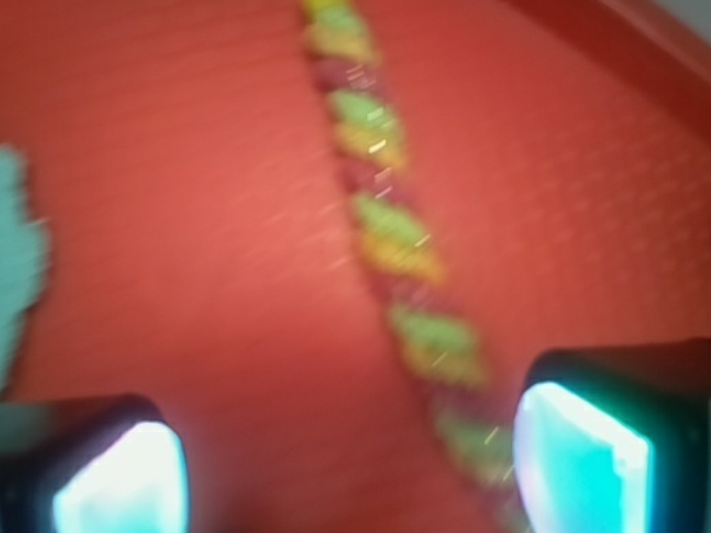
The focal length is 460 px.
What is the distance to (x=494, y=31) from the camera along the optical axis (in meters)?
0.144

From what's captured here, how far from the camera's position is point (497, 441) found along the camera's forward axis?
0.390 ft

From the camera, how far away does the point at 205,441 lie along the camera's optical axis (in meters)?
0.129

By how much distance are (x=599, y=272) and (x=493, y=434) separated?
2.46 inches

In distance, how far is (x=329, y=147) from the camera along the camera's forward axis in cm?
13.7

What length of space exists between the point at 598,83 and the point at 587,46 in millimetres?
13

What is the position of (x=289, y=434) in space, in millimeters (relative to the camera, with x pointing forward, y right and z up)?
(130, -19, -48)

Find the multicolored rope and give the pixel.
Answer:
(388, 243)

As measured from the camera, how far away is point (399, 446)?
13.2 cm

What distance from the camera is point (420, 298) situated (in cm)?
12.4

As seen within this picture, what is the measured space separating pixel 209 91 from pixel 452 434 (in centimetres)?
12.1

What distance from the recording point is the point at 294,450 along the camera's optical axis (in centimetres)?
13.0

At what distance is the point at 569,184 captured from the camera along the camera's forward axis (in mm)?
142

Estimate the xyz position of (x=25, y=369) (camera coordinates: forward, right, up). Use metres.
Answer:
(0.126, -0.096, -0.030)

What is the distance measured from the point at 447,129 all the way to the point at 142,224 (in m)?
0.097
